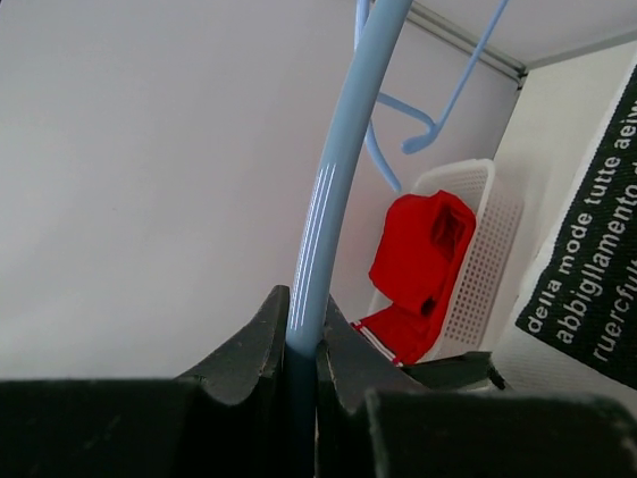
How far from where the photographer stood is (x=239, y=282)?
89.0 centimetres

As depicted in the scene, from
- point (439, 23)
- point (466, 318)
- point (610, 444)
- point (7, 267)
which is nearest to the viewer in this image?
point (610, 444)

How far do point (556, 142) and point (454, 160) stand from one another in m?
0.24

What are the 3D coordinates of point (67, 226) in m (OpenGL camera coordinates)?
(-0.455, 0.023, -0.794)

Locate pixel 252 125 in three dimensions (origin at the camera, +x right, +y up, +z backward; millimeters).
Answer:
(-126, 216, -842)

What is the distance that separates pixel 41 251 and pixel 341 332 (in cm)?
85.5

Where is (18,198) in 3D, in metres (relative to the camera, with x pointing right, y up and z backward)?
(-0.527, 0.072, -0.765)

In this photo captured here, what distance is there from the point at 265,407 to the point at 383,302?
34.94 inches

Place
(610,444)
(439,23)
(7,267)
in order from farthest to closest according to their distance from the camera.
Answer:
(439,23) → (7,267) → (610,444)

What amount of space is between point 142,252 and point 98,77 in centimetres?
32.1

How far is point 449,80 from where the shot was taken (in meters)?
0.93

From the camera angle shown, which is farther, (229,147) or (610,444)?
(229,147)

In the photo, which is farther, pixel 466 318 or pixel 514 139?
pixel 514 139

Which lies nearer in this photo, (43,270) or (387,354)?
(387,354)

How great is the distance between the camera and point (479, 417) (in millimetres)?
34

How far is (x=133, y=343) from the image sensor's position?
0.86m

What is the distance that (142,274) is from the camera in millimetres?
842

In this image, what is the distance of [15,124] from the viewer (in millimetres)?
743

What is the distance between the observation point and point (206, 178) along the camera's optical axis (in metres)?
0.84

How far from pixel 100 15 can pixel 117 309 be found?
529 millimetres

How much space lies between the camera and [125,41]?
30.03 inches

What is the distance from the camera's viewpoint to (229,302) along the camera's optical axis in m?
0.89

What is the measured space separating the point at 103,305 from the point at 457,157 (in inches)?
30.67
